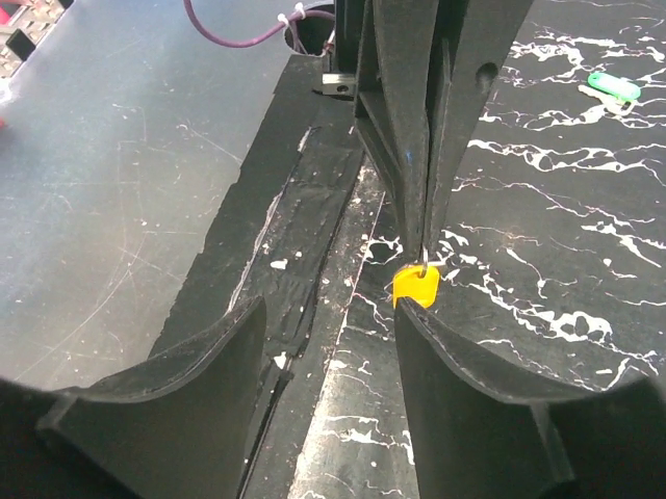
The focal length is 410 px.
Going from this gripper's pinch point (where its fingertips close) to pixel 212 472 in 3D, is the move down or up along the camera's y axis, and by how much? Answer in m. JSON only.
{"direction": "down", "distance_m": 0.024}

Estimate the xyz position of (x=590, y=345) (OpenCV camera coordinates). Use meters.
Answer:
(0.197, 0.071, 0.310)

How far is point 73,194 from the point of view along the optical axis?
0.45 meters

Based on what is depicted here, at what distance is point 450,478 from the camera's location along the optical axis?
0.08 metres

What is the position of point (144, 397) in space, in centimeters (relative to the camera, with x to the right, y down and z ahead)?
(-2.7, 2.1, 5.8)

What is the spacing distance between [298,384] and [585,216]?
285mm

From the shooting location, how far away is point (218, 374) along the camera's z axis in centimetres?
8.5

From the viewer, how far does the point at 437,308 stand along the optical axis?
338 millimetres

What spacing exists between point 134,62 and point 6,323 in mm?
348

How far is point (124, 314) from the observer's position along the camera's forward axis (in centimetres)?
37.5

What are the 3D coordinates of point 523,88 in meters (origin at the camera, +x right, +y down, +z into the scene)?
(0.198, -0.171, 0.420)

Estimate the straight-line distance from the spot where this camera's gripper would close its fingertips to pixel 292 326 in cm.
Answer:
21.2

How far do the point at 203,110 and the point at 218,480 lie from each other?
0.46 meters

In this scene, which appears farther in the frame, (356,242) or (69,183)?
(69,183)

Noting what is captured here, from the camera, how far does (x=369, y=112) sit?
185 mm

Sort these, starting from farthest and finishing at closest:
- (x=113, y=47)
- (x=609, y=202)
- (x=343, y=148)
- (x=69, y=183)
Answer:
(x=113, y=47), (x=69, y=183), (x=343, y=148), (x=609, y=202)

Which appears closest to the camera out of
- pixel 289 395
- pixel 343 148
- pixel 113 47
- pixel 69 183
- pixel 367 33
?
pixel 367 33

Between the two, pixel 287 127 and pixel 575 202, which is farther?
pixel 287 127

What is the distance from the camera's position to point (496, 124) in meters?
0.41

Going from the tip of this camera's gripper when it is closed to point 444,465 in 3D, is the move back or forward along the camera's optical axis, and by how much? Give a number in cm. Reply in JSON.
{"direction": "back", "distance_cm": 6.8}

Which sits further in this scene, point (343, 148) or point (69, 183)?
point (69, 183)

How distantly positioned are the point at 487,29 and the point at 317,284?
26.6 centimetres

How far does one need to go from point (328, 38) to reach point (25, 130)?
39.3 cm

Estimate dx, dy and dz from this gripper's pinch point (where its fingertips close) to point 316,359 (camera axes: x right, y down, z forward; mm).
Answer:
(-12, 68, 190)

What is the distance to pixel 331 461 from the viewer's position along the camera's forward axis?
30.2 centimetres

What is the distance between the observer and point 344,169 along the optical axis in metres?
0.41

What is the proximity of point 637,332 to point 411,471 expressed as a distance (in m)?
0.20
